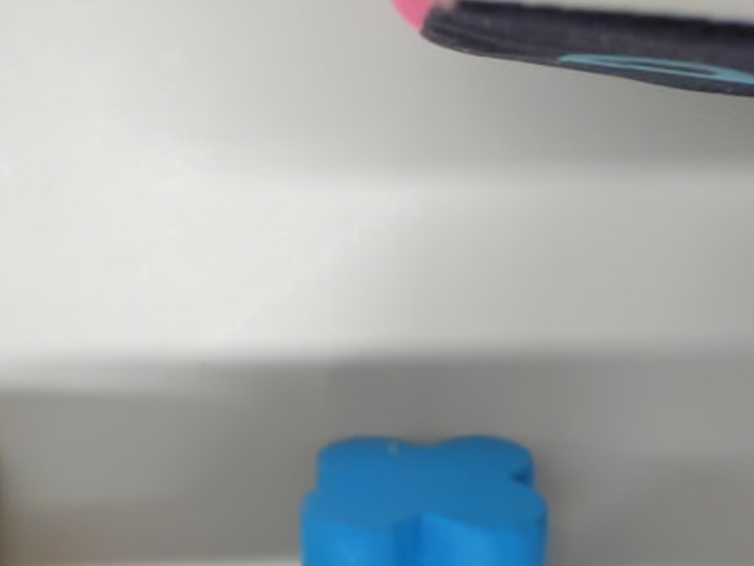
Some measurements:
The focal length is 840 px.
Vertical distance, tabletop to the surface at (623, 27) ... 0.073 m.
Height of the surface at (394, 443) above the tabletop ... 0.000 m.
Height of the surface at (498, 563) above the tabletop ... 0.035 m.
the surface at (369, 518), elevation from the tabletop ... 0.033 m.
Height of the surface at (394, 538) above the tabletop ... 0.035 m.
